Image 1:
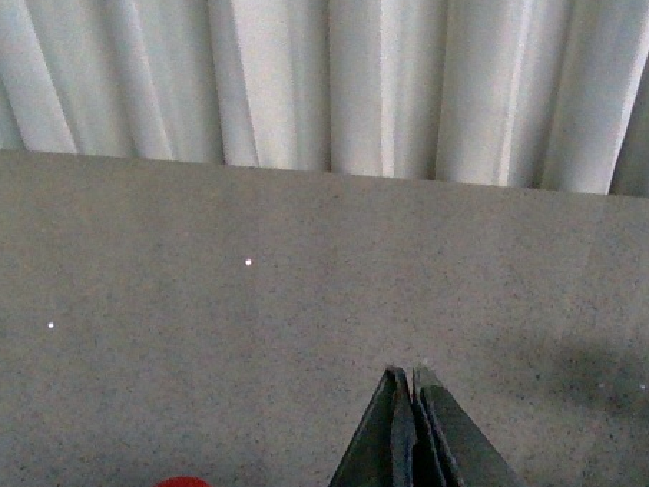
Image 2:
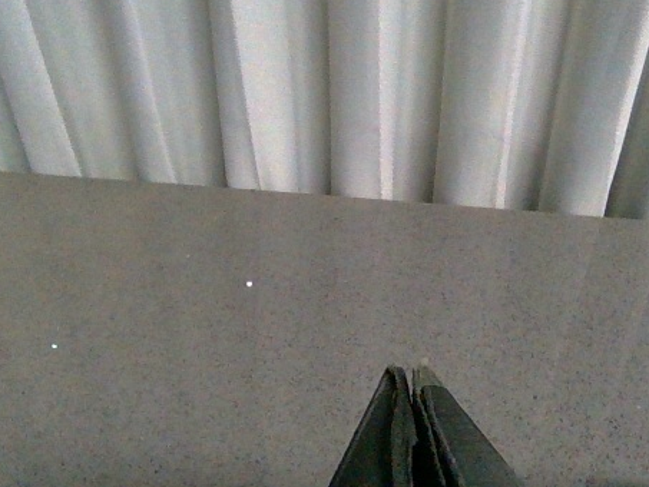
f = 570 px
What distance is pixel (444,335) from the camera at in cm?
47.0
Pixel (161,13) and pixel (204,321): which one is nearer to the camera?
pixel (204,321)
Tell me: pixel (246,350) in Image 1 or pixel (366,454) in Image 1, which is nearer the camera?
pixel (366,454) in Image 1
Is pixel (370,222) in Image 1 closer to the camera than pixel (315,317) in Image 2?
No.
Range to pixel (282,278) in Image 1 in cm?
51.6
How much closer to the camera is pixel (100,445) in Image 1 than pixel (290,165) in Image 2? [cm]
36.2
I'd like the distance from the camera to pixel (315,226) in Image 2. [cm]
65.3
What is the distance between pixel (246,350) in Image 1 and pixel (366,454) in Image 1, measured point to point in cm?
37.0
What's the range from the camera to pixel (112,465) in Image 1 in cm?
34.4
